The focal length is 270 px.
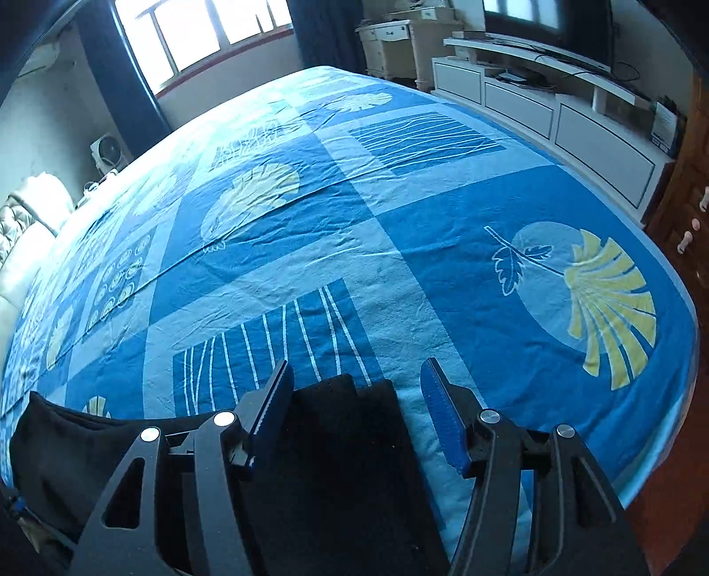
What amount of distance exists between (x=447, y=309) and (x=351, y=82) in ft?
2.456

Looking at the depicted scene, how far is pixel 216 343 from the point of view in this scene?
0.176 meters

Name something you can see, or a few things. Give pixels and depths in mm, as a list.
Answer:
- bed (399, 222): 206 mm

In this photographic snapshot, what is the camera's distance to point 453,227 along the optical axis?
19.3cm

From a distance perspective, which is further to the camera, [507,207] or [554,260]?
[507,207]

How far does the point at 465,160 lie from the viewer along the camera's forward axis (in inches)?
9.70

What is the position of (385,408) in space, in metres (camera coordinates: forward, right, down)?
(0.129, 0.013, 0.056)

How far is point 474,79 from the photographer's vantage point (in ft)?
3.443

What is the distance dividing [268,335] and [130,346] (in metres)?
0.169

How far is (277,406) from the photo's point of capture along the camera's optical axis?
94 mm

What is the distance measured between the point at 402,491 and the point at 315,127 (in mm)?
470

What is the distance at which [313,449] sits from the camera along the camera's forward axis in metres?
0.119

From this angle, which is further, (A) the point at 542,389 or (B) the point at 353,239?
(B) the point at 353,239

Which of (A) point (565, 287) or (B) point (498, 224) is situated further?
(B) point (498, 224)

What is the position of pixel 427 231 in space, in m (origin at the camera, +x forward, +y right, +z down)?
(0.195, 0.051, -0.048)

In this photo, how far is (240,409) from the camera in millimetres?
80

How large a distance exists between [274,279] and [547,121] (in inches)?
52.83

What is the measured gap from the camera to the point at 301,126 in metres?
0.401
